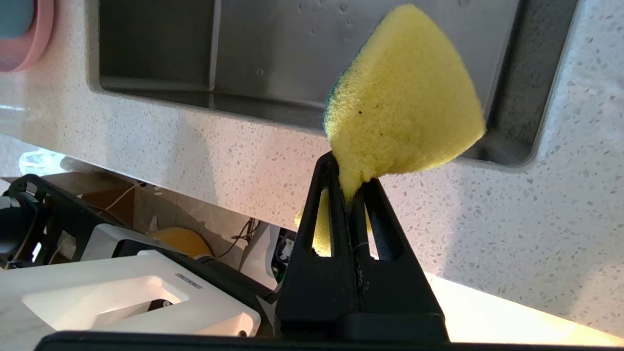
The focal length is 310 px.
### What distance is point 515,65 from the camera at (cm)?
Roughly 35.3 cm.

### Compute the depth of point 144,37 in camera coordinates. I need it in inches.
Roughly 18.5 in.

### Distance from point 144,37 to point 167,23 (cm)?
Roughly 5.1 cm.

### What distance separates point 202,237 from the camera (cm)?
Roughly 153.9 cm.

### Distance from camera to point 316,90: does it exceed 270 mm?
Yes.

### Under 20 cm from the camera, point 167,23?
No.

